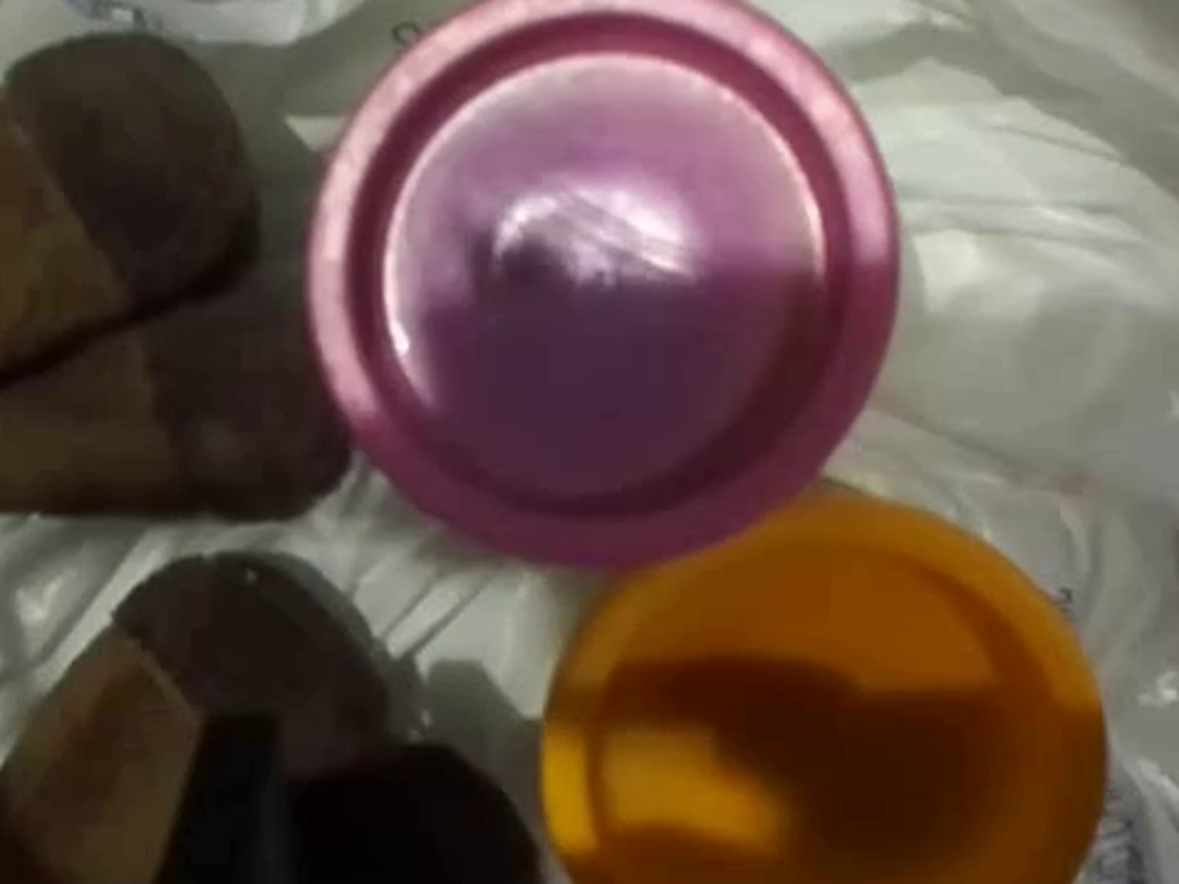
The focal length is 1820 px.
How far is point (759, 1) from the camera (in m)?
0.178
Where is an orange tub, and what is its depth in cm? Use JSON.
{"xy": [826, 756], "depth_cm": 17.5}
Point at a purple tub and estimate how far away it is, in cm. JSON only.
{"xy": [603, 273], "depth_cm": 16.1}
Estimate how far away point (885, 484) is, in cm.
20.5
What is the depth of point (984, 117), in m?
0.185
